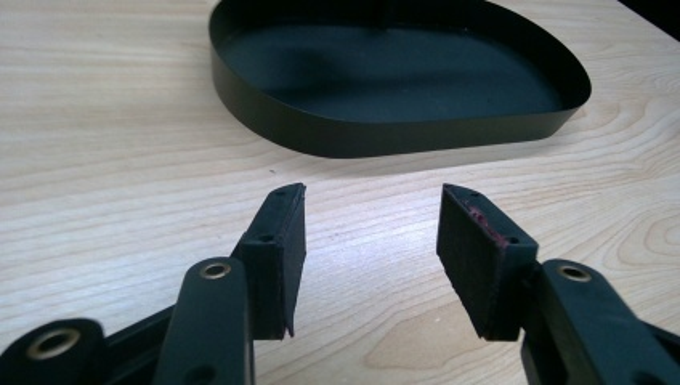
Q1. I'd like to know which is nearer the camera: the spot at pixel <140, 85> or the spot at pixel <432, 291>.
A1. spot at pixel <432, 291>

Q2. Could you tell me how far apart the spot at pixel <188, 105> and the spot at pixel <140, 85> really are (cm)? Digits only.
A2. 3.1

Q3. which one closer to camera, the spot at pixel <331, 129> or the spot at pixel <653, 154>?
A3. spot at pixel <331, 129>

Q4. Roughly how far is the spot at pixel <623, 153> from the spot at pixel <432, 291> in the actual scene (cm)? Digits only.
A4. 23.1

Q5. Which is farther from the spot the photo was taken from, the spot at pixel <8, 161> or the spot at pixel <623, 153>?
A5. spot at pixel <623, 153>

